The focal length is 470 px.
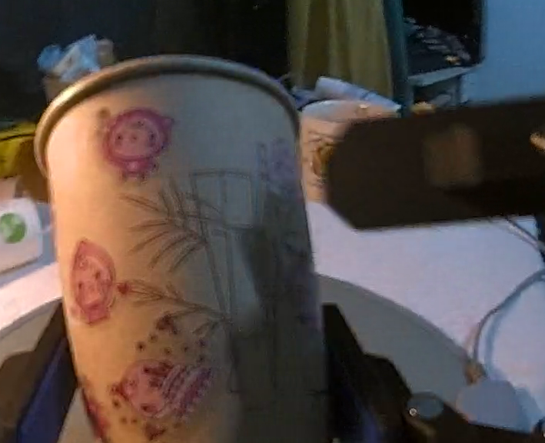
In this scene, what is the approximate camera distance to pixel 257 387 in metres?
0.081

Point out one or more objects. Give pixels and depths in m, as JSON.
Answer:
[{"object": "cup", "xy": [189, 284], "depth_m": 0.082}]

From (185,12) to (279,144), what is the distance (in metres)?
1.231

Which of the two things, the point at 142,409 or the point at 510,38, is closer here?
the point at 142,409

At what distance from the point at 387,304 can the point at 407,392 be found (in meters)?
0.233

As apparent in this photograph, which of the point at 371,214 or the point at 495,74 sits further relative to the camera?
the point at 495,74

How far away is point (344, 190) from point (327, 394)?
0.043 m

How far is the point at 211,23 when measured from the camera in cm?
116.8

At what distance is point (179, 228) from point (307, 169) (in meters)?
0.390

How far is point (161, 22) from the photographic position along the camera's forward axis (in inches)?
43.22

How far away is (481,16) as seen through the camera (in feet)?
5.503

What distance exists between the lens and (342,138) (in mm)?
79

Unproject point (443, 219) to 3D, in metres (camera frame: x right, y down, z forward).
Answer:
(0.028, 0.000, 0.073)

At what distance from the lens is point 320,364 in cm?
9.3

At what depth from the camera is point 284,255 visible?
9.2cm

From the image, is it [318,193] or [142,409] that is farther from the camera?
[318,193]

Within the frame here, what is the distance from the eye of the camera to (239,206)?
8.9 centimetres

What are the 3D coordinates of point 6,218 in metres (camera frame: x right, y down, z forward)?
(-0.205, -0.001, 0.324)
